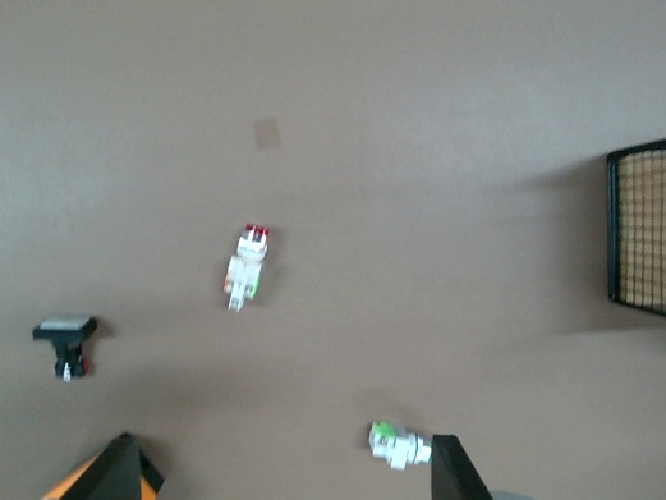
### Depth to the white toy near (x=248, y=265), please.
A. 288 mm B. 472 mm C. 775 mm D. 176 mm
B.

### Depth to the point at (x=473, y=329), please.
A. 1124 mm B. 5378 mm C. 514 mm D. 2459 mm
C.

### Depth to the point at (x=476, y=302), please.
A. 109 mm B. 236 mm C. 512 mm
C.

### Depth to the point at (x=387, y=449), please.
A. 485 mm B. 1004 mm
A.

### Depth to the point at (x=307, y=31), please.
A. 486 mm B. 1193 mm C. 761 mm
A.

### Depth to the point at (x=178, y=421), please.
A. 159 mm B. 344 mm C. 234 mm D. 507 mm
D.

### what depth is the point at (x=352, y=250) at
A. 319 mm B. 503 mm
B.

